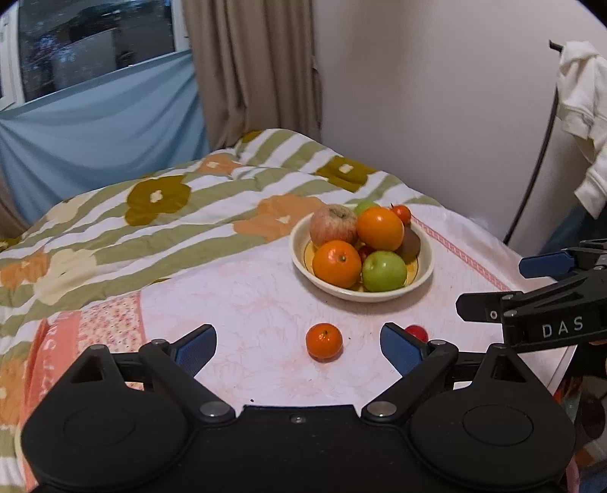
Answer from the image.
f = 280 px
**Question:** Can you tell if the spot at pixel <381, 106> is more than 600 millimetres away from the camera?
**Answer:** Yes.

**Question:** Can you tell if the spot at pixel <219, 103> is more than 2000 millimetres away from the camera?
**Answer:** No.

**Question:** Can you tell if the spot at pixel <280, 303> is more than 100 millimetres away from the camera?
**Answer:** Yes.

**Question:** Can you tell if the spot at pixel <352, 241> is more than 900 millimetres away from the camera?
**Answer:** No.

**Question:** Can you tell if the spot at pixel <415, 160> is more than 2000 millimetres away from the camera?
**Answer:** No.

**Question:** Can you tell if the spot at pixel <294, 89> is more than 1800 millimetres away from the camera?
**Answer:** No.

**Question:** Measure the straight-line distance from the spot at pixel <443, 310> to the spot at pixel <381, 106>.
**Answer:** 1066 millimetres.

